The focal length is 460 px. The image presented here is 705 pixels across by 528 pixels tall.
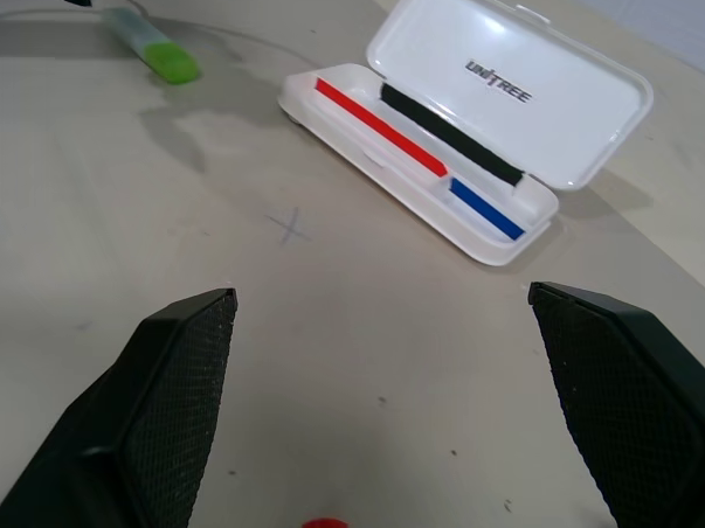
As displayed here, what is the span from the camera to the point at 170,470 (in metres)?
0.066

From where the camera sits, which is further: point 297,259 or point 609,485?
point 297,259

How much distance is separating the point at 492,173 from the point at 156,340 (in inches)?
12.21

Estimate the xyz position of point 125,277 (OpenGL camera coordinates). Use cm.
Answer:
(-11.0, -0.7, -22.1)

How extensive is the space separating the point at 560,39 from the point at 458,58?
0.236ft

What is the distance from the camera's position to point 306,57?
41.5cm

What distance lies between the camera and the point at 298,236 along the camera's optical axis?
260 mm

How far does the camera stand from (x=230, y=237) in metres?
0.250

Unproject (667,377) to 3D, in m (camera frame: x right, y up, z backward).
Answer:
(0.043, -0.016, -0.062)

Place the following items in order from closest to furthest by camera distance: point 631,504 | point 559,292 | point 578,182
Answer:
1. point 631,504
2. point 559,292
3. point 578,182

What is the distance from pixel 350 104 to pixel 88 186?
18.1 cm

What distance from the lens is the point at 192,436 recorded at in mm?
75

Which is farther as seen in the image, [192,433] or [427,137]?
[427,137]

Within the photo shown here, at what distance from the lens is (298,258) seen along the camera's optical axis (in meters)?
0.249

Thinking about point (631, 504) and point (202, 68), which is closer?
point (631, 504)

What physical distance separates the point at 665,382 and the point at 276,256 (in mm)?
204

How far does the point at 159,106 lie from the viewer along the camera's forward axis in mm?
316

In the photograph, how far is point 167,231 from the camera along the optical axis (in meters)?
0.244

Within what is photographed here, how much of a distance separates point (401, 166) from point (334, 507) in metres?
0.217

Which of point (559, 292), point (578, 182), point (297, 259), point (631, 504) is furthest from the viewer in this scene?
point (578, 182)

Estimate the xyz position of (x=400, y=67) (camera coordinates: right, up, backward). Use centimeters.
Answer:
(3.9, 16.0, -37.1)

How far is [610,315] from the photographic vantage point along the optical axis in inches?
2.93

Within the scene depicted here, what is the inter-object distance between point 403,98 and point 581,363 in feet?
1.039
